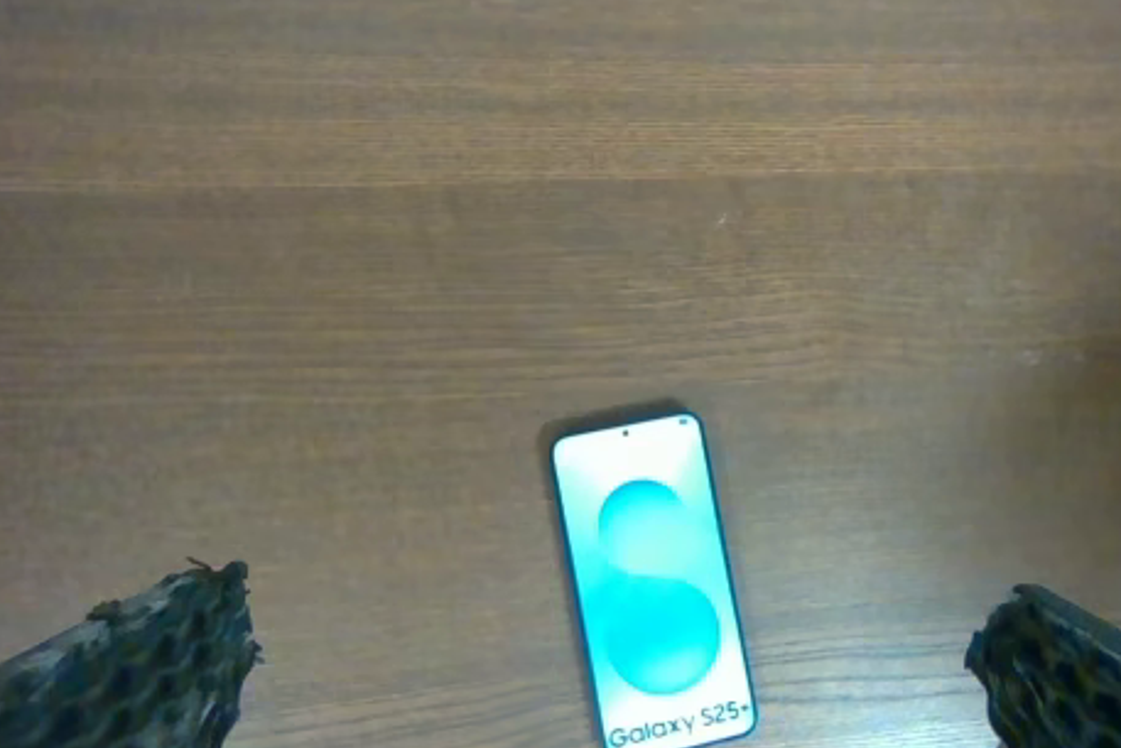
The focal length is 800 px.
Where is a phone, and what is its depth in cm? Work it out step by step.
Pixel: (631, 464)
Edges: (578, 600), (730, 571)
Size in pixels = √((730 − 578)² + (600 − 571)²) = 155 px
Real size ≈ 7.4 cm
Depth = focal length × real size / size in pixels = 800 × 7.4 / 155 = 38.2 cm
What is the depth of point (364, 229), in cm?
38.5
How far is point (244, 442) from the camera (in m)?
0.370
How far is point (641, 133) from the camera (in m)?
0.408
